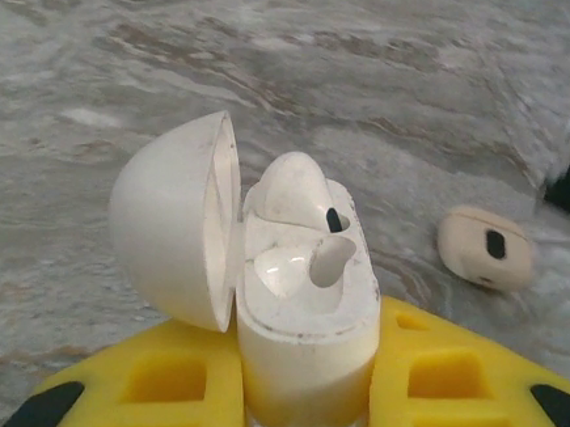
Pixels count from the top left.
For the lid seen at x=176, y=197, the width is 18 mm.
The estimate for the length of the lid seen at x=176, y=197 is 27 mm.
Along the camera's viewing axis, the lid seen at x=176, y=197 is 66 mm out.
